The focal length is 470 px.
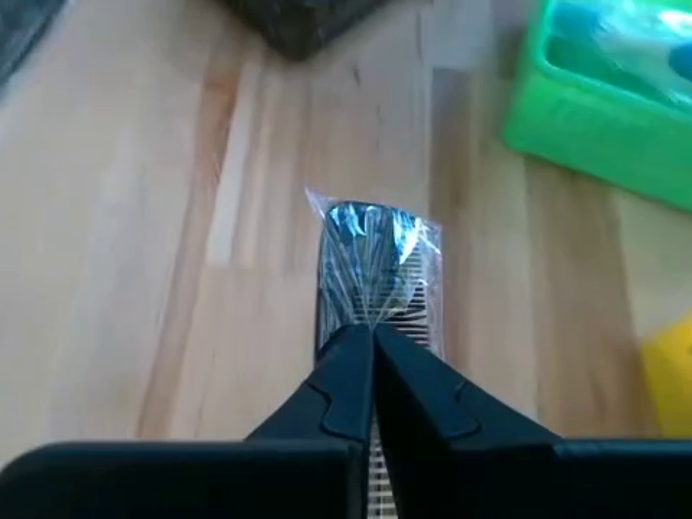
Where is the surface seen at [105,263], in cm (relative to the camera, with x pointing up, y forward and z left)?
(-0.1, 17.1, 8.9)

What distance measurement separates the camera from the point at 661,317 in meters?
0.195

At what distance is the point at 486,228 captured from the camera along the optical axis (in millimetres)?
198

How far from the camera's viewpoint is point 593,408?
0.583 feet

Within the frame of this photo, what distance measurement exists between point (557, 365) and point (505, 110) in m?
0.118

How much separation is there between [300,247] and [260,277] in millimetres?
20

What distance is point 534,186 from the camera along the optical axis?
0.209 meters

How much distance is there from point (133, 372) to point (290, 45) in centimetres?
15.6

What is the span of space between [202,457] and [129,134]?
0.187 m

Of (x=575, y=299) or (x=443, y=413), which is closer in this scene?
(x=443, y=413)

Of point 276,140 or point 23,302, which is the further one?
point 276,140

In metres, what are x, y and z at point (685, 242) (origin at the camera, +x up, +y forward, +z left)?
(0.007, 0.209, -0.149)

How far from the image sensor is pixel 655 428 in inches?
7.00

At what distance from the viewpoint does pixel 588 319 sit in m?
0.190

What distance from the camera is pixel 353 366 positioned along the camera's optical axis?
3.19 inches

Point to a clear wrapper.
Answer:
[376,271]

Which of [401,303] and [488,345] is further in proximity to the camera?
[488,345]

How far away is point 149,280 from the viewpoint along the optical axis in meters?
0.171
